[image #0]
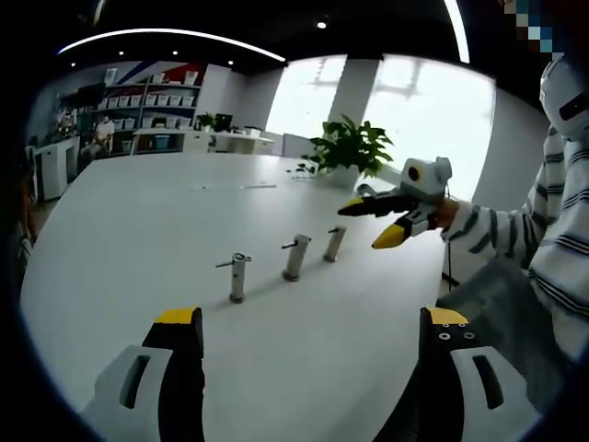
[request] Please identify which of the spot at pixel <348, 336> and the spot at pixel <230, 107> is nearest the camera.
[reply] spot at pixel <348, 336>
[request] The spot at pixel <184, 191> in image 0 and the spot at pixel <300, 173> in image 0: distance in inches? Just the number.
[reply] 25
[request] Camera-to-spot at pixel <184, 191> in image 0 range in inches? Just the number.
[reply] 17
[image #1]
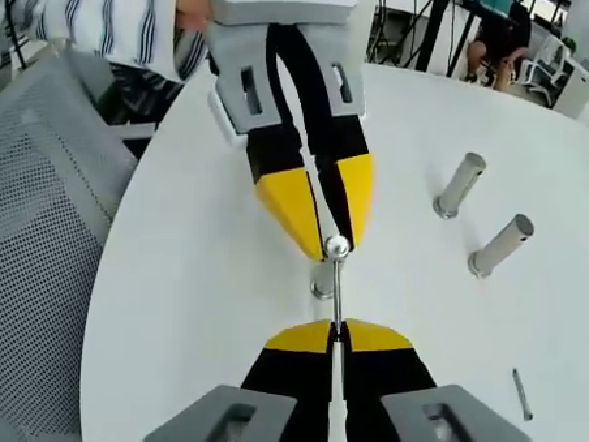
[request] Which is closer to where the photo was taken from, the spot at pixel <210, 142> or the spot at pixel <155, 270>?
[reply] spot at pixel <155, 270>
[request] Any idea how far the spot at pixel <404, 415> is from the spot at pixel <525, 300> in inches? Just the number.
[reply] 9
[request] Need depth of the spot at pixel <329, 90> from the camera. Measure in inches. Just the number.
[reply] 5
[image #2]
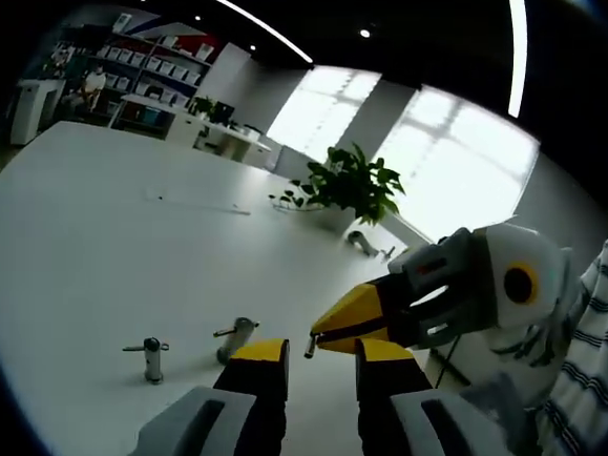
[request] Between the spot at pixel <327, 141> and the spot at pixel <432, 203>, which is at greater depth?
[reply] spot at pixel <327, 141>
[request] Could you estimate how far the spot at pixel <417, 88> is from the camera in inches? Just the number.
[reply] 91
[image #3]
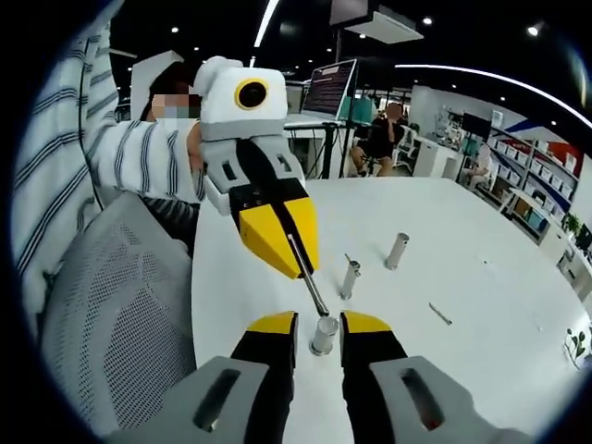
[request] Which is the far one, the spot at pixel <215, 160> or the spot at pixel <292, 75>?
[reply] spot at pixel <292, 75>
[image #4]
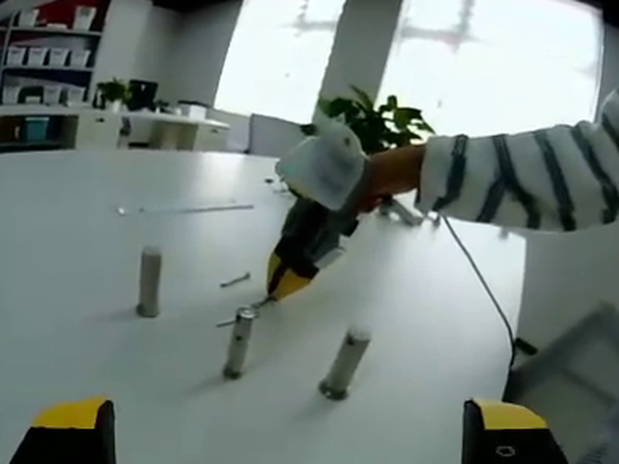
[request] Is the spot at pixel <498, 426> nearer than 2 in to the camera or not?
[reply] No
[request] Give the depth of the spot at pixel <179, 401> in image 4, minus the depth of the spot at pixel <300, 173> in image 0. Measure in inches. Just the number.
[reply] -30
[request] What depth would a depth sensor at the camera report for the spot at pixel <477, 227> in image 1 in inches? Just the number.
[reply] 9
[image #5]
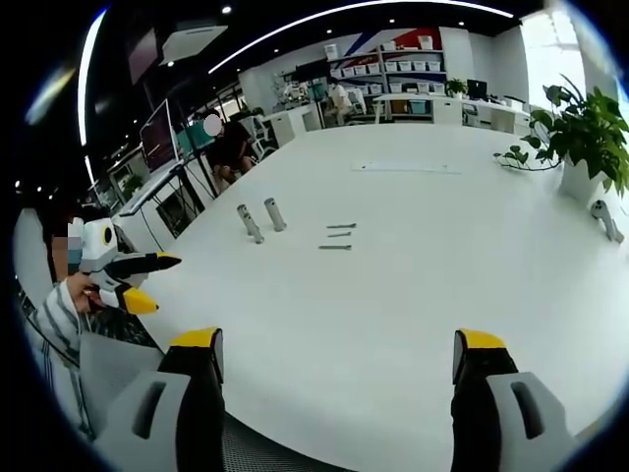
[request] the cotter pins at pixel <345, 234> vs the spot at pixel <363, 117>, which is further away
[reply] spot at pixel <363, 117>
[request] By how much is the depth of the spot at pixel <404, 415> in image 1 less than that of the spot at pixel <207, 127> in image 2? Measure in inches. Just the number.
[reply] 154
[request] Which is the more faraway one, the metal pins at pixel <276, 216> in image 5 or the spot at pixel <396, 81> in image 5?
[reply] spot at pixel <396, 81> in image 5
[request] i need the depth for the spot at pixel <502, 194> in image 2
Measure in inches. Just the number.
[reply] 65
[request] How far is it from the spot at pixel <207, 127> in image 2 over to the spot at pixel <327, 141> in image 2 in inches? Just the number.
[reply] 100
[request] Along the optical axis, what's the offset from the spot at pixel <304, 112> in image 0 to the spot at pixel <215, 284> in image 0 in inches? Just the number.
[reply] -122
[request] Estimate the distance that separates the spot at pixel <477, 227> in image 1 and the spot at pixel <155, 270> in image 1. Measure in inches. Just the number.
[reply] 11
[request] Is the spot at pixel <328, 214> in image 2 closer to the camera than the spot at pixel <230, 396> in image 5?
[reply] No
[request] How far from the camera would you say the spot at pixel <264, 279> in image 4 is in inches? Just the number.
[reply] 17
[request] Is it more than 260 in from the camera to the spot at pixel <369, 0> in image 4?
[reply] No
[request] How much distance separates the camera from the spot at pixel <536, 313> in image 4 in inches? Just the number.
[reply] 80
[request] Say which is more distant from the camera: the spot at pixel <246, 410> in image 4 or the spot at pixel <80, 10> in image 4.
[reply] spot at pixel <80, 10> in image 4
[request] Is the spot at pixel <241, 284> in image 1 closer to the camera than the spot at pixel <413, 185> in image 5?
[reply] Yes
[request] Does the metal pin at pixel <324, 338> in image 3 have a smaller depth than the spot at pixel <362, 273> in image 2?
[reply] Yes
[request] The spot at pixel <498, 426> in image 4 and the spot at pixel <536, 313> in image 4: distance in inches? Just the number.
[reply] 101
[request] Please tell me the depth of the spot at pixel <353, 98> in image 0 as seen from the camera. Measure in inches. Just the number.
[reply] 98
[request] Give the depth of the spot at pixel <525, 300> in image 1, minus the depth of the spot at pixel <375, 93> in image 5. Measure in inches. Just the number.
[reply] -155
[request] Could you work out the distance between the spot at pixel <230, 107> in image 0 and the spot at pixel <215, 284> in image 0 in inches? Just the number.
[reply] 236
